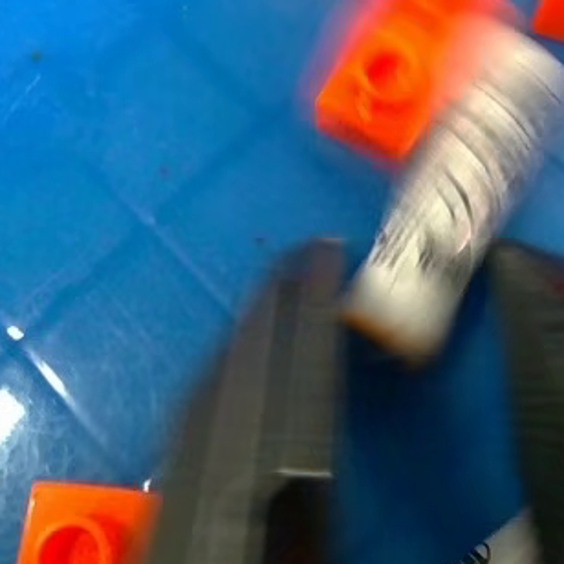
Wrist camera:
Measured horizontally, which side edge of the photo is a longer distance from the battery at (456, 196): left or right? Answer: Left.
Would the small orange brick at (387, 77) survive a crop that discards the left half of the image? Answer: Yes.
